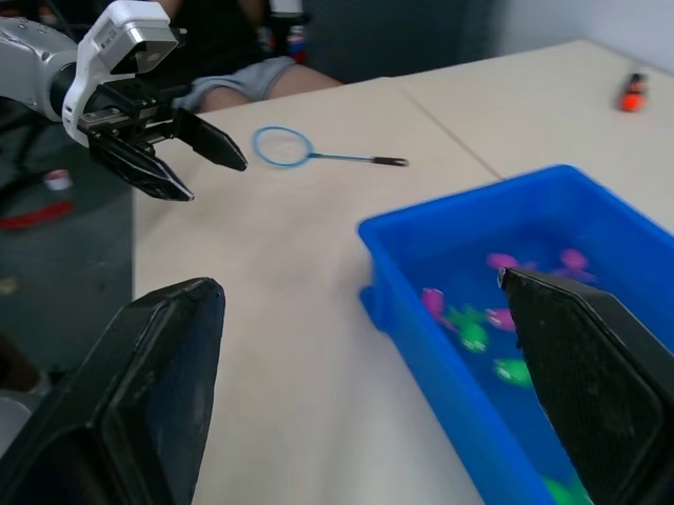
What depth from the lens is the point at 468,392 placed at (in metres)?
0.203

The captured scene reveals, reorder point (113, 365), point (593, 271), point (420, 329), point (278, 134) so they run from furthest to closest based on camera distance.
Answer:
point (278, 134), point (593, 271), point (420, 329), point (113, 365)

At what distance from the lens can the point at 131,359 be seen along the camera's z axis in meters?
0.059

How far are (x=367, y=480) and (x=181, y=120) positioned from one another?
301 millimetres

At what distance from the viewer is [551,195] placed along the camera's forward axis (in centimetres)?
33.1

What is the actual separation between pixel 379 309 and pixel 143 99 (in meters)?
0.234

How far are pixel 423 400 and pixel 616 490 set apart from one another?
0.231 metres

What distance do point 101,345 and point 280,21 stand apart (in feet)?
3.334

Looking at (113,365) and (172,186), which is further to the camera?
(172,186)

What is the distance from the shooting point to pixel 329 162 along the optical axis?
502mm

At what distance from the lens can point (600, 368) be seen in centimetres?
6.4

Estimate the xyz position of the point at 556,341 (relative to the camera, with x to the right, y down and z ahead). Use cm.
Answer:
(4.1, 1.7, 7.7)

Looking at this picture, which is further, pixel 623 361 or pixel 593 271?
pixel 593 271

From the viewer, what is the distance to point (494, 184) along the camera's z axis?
0.313 metres

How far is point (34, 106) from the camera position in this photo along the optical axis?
0.321 metres

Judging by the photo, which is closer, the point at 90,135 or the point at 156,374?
the point at 156,374

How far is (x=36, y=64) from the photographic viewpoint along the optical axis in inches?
11.95

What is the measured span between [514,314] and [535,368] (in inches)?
0.56

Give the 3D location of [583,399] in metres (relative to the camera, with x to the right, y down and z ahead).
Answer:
(0.042, 0.025, 0.069)

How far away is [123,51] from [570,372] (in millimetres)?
322

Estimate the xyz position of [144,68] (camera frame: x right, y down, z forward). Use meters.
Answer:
(-0.148, -0.139, 0.315)

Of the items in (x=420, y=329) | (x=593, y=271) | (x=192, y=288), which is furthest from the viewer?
(x=593, y=271)

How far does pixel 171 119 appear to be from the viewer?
1.084 feet
